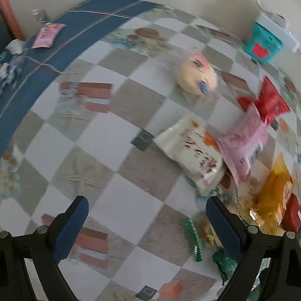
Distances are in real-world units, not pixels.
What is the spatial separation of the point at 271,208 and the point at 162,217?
0.141 m

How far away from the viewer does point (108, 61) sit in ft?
0.721

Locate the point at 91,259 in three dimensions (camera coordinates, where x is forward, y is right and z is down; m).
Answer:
(0.142, -0.070, 0.132)

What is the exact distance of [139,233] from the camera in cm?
15.8

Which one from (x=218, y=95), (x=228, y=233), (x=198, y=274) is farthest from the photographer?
(x=218, y=95)

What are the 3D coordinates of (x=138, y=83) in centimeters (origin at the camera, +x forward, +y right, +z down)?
(21.0, -1.7, -9.7)

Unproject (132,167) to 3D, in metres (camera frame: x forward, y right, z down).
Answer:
(0.178, -0.021, 0.020)

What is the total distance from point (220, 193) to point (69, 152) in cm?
19.9

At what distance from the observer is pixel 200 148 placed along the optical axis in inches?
6.67

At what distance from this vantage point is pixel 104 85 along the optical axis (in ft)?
0.676

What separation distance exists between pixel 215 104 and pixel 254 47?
0.759 feet

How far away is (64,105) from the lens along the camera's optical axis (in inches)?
7.62

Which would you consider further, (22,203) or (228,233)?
(22,203)

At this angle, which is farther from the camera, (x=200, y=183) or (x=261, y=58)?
(x=261, y=58)

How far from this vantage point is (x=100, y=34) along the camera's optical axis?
0.242m

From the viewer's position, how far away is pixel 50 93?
0.197 m

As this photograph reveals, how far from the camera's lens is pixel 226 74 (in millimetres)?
232

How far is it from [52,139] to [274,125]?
365 mm

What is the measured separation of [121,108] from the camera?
197 millimetres

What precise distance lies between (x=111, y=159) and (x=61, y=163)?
0.067 m

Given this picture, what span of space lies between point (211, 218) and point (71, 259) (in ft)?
0.567

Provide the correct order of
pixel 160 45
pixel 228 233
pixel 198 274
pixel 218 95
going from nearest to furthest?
pixel 228 233 < pixel 198 274 < pixel 218 95 < pixel 160 45

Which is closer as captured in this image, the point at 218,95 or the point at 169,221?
the point at 169,221
